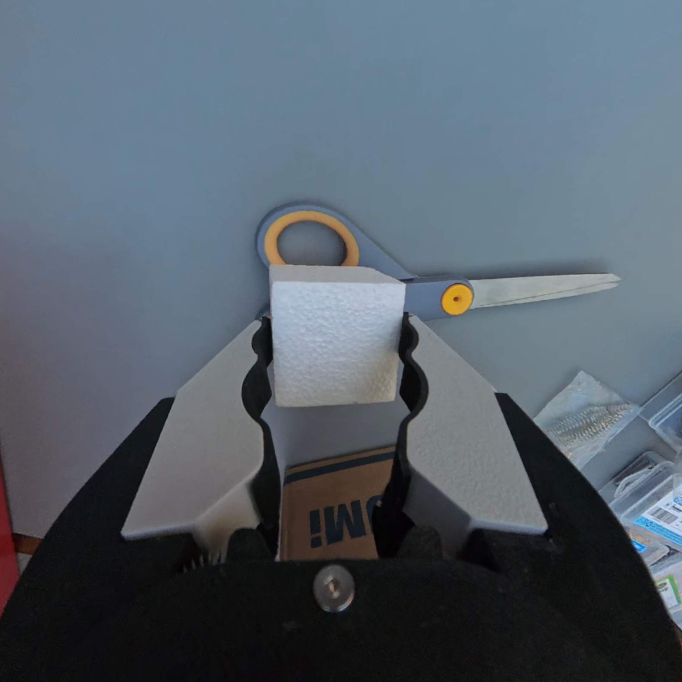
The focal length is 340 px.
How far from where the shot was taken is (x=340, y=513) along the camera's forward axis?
0.197 meters

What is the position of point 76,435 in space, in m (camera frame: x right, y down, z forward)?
(-0.158, 0.057, 0.204)

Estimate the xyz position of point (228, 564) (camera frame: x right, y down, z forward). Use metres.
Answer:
(-0.017, 0.034, 0.052)

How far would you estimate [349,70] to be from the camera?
0.147 m

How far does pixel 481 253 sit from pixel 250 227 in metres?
0.122

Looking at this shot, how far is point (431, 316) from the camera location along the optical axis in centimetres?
18.6

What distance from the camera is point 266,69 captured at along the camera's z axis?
143mm

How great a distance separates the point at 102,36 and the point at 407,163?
0.424 ft

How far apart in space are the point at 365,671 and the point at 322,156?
0.172 metres

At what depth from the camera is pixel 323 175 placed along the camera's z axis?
0.533ft

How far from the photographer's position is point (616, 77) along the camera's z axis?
0.160m

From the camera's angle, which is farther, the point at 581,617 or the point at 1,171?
the point at 1,171

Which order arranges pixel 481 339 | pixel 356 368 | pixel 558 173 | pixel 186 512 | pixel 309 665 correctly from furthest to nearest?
pixel 481 339 → pixel 558 173 → pixel 356 368 → pixel 186 512 → pixel 309 665

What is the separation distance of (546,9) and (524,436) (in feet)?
0.586

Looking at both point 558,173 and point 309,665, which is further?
point 558,173

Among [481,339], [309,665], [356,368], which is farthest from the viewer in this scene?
[481,339]

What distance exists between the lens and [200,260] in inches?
6.76

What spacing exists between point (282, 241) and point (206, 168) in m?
0.045

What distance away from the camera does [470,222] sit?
0.180 m

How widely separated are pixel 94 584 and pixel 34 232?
16.9 cm

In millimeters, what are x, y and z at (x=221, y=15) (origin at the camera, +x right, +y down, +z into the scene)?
(-46, -125, 135)

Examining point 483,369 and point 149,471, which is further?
point 483,369

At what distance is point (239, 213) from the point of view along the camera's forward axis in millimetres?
165
